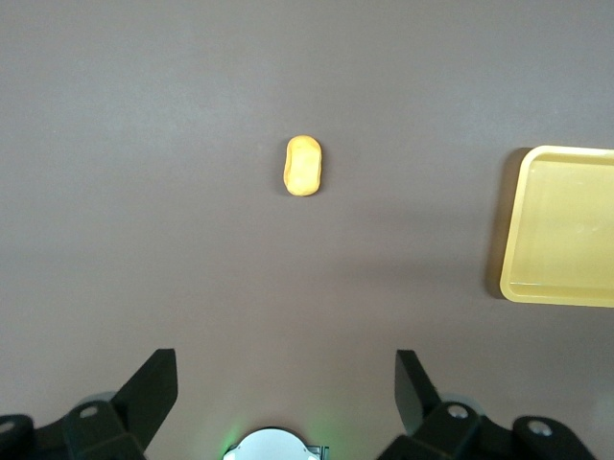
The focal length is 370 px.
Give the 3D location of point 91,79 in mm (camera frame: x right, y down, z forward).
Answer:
(-343, -244, 579)

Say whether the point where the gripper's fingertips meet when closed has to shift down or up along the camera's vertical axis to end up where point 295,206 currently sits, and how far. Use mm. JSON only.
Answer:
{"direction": "up", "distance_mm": 108}

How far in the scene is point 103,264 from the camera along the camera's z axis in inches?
25.20

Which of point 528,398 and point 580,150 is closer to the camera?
point 580,150

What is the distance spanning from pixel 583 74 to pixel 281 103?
1.554 ft

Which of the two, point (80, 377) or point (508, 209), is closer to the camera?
point (508, 209)

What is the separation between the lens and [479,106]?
0.59 metres

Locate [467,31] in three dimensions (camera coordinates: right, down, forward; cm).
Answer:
(24.1, -31.1, 56.4)

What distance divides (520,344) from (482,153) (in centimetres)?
35.1

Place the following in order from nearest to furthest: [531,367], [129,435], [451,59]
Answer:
[129,435] → [451,59] → [531,367]

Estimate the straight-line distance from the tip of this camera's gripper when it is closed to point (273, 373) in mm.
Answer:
553

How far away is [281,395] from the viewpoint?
689 mm

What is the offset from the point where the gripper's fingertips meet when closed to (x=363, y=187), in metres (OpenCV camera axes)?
(0.098, -0.139, 0.449)

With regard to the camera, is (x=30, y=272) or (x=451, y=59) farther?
(x=30, y=272)

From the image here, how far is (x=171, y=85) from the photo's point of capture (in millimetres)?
581

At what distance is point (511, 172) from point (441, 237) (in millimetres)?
154

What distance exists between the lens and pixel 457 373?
2.220ft

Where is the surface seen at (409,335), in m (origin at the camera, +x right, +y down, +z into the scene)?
(0.177, 0.182, 0.663)

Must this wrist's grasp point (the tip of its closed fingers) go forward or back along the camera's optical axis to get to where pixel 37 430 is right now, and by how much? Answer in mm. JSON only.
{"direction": "back", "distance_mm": 60}

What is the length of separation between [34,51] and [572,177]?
0.88 meters

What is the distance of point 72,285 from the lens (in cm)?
64.8

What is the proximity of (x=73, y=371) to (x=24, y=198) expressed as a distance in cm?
32.3

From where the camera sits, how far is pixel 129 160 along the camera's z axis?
60.4 centimetres

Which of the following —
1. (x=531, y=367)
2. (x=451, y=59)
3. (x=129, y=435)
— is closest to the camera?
(x=129, y=435)

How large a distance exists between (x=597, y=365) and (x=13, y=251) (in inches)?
41.54

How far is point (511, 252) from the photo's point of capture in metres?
0.61

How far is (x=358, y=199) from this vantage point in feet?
2.02
